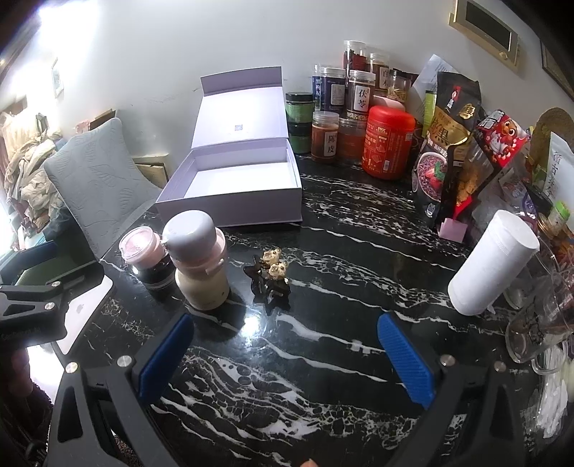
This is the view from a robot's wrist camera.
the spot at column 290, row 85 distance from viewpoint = 21 inches
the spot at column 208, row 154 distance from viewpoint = 18 inches
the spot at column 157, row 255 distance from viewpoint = 9 inches
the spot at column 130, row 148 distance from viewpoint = 36 inches
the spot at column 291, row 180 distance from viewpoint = 16 inches
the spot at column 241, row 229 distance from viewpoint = 13 inches
